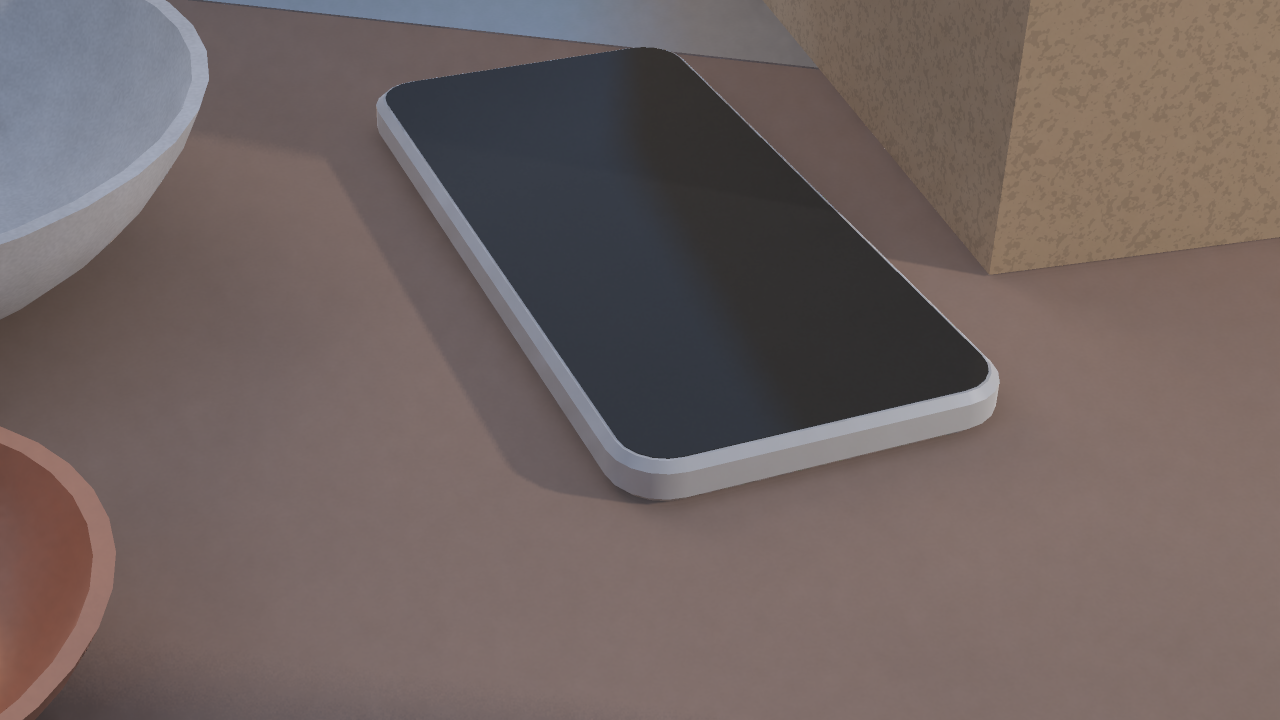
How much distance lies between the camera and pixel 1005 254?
0.36m

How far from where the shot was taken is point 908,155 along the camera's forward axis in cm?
38.9

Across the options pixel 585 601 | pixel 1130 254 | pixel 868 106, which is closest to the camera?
pixel 585 601

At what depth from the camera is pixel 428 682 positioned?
0.26 m

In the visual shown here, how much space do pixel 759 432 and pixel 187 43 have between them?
13.5 cm

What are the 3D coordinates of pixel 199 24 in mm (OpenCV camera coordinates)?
(-104, -79, 446)

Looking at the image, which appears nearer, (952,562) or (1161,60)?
(952,562)

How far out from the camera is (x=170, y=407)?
12.46 inches

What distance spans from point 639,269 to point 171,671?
0.388 feet

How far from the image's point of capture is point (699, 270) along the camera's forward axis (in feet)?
1.12

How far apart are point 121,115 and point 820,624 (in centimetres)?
17.8

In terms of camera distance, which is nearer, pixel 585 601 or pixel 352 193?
pixel 585 601

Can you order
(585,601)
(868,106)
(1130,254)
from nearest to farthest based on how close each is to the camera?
(585,601) < (1130,254) < (868,106)

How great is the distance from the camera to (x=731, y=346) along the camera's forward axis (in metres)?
0.32

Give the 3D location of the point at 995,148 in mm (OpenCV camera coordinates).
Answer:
(66, -39, 349)

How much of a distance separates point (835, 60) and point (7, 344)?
0.19 meters

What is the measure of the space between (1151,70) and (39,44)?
0.719 feet

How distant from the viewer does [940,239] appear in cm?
37.0

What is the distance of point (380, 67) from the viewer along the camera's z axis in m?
0.43

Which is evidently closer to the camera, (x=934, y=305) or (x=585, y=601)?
(x=585, y=601)

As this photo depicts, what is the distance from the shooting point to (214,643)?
269 mm

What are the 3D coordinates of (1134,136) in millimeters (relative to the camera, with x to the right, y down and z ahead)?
(92, -42, 350)
